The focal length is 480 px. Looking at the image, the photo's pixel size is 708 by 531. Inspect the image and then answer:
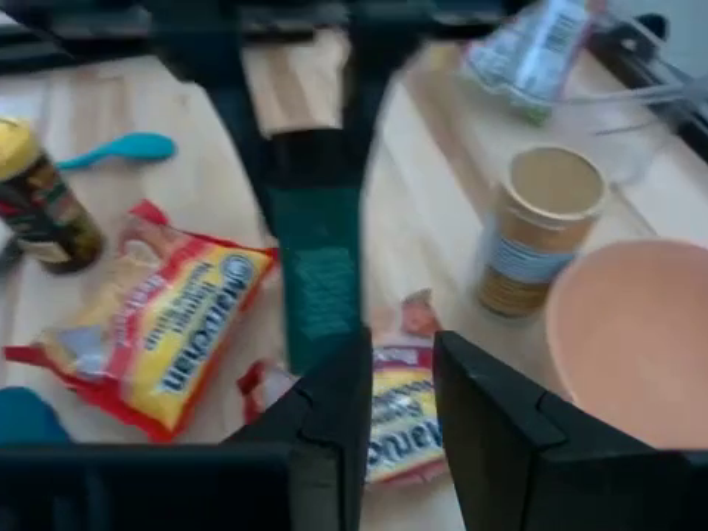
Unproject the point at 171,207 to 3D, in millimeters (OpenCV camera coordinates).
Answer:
(-152, -49, 403)

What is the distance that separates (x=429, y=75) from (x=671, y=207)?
0.879 ft

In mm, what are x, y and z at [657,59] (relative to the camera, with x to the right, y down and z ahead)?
(318, -216, 494)

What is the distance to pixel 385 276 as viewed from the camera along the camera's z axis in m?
0.359

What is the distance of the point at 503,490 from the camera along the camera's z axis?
0.068 metres

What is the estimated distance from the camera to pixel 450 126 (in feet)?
1.517

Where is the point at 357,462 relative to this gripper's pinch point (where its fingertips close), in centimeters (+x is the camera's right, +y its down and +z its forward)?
(-1.1, 1.5, -2.8)

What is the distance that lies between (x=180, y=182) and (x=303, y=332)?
0.978 ft

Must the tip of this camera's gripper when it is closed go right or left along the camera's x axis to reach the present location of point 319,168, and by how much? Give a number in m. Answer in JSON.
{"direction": "left", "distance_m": 0.023}

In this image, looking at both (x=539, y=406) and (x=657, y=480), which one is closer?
(x=657, y=480)

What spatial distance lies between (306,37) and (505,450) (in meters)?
0.577

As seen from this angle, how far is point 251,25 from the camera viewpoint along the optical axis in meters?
0.177

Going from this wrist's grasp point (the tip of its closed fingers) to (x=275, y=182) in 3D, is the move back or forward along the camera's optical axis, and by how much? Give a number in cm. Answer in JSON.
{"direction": "forward", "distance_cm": 3.7}

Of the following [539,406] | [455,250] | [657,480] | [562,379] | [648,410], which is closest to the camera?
[657,480]

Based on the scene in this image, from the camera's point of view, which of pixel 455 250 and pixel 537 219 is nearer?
pixel 537 219

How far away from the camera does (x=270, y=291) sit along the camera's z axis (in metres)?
0.351

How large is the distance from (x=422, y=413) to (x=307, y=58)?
43.3 centimetres

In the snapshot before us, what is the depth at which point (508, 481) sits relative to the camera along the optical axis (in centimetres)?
6.6

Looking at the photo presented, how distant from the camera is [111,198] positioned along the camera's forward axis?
40.9 centimetres

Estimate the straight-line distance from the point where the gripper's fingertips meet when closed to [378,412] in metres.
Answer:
0.142

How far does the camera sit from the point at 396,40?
0.165 m

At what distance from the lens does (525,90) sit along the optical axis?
445 mm

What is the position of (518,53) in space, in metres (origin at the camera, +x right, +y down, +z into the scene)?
(0.151, -0.195, 0.437)

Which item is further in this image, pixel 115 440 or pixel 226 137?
pixel 226 137

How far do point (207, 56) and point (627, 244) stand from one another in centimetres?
24.9

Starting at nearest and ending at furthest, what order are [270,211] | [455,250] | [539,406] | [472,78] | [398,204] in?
[539,406], [270,211], [455,250], [398,204], [472,78]

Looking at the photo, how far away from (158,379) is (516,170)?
0.235 metres
